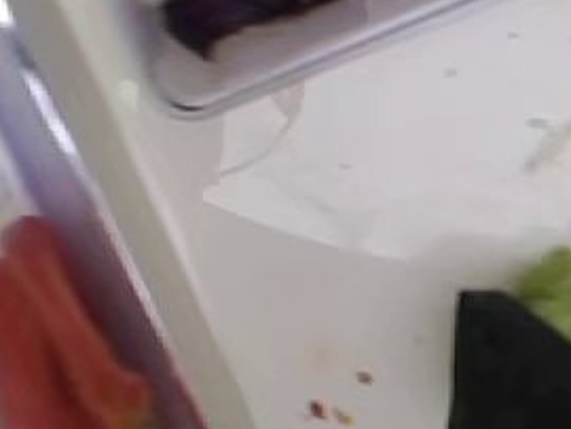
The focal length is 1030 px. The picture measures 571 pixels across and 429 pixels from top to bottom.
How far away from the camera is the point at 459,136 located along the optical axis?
10.22 inches

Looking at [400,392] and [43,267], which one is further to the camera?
[400,392]

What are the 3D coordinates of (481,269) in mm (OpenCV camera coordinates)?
(50, 14, 272)

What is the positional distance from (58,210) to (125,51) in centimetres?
4.4

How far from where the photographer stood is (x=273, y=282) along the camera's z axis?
0.268 metres

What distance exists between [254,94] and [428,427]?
0.103 meters

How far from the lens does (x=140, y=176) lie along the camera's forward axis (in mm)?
256

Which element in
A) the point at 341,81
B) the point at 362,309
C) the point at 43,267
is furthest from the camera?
the point at 362,309

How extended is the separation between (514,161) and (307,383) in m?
0.078

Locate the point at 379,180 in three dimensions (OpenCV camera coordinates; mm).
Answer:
(23, -9, 261)

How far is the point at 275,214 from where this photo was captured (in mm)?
262

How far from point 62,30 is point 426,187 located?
0.098 meters

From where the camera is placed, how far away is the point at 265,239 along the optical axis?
0.264 m

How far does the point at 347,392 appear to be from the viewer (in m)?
0.279

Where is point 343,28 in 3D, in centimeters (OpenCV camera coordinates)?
(1.3, -4.0, 22.4)

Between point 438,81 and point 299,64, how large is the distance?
42 millimetres

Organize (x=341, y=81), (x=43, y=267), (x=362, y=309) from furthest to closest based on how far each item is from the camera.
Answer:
1. (x=362, y=309)
2. (x=341, y=81)
3. (x=43, y=267)

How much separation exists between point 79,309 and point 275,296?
0.240 ft

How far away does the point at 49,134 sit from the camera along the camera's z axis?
250 millimetres

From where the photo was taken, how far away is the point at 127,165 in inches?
10.02

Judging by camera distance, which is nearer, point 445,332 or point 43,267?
point 43,267

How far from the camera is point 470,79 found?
0.255m
